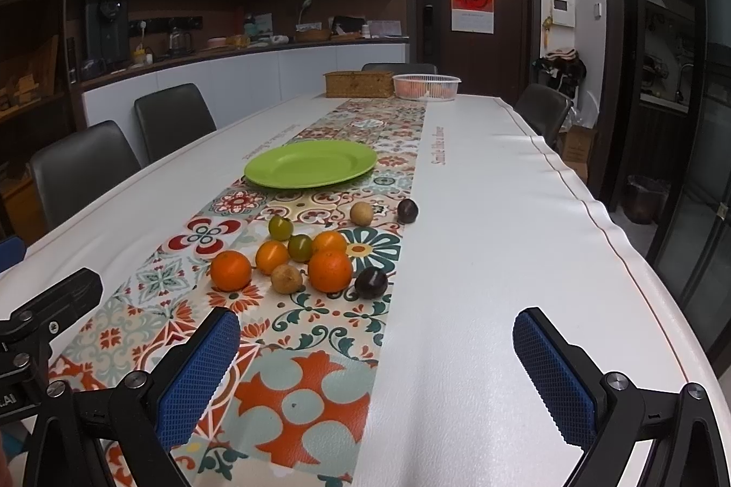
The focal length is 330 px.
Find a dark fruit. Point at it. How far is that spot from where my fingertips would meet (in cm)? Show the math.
Where the fingertips would meet: at (380, 301), depth ~ 12.9 cm
Dark fruit: at (370, 282), depth ~ 27.7 cm
Ahead = object depth - fingertip depth = 27.7 - 12.9 = 14.8 cm
Right of the fingertips ~ -0.7 cm
Down from the fingertips ~ 2.5 cm
Straight-line distance = sqrt(ahead**2 + right**2 + down**2) = sqrt(14.8**2 + (-0.7)**2 + 2.5**2) = 15.0 cm
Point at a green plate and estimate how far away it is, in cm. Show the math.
Pixel: (307, 163)
Opposite edges: (244, 173), (376, 154)
Apparent size = sqrt((376 - 244)**2 + (173 - 154)**2) = 133 px
Real size ~ 22.1 cm
Depth = focal length * real size / apparent size = 330 * 22.1 / 133 = 54.8 cm
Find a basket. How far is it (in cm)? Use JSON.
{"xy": [418, 88], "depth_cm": 113.9}
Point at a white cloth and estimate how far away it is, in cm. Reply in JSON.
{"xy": [463, 453], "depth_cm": 15.6}
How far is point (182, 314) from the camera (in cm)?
25.6
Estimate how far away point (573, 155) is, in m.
1.872
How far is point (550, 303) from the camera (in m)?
0.266
